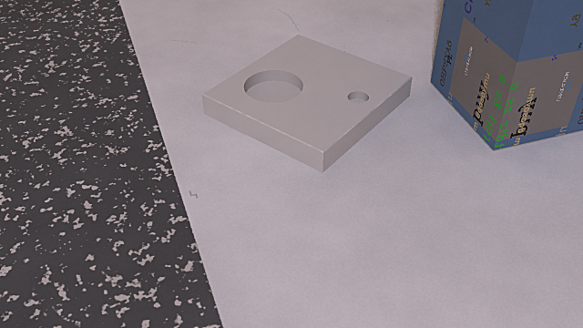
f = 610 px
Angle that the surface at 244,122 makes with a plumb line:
0°
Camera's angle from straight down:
50°
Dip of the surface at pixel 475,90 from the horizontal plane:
90°
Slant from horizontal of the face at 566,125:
90°
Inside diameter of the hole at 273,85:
1 inch
